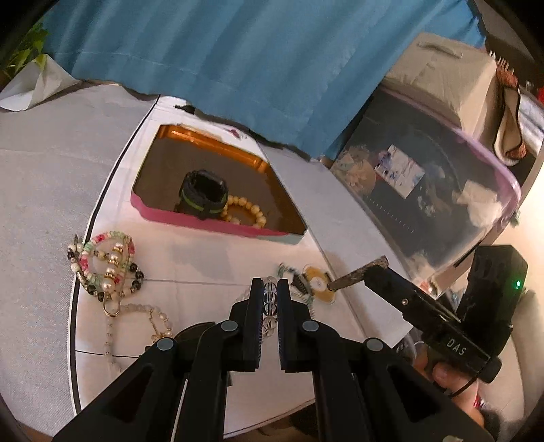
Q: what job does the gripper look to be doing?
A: picking up or sorting jewelry
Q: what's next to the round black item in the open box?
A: a tan beaded bracelet
Q: The black watch at pixel 203,196 vs the blue curtain at pixel 220,61: is the first one farther from the camera? Return a boolean.
A: false
Q: Is the point at pixel 217,156 more distant from the camera than 20 cm? Return a boolean.
A: true
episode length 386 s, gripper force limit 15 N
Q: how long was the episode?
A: 386 s
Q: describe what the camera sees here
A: A black gripper reaches over a white surface with beaded jewelry scattered on it and an open box holding a black round item and a tan beaded bracelet, with blue fabric behind.
Q: Tell me how much more distant point 224,125 is than point 190,231. Use cm.
A: approx. 33.9 cm
